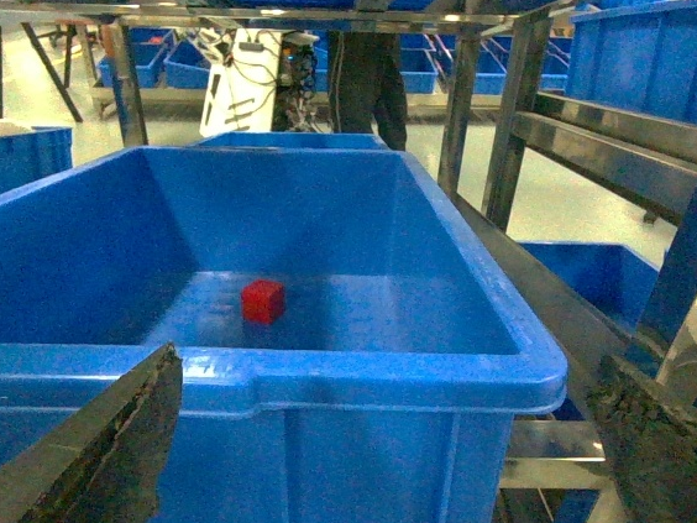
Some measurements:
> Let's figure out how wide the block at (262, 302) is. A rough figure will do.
5 cm wide.
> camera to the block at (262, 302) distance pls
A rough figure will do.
Somewhere near 54 cm.
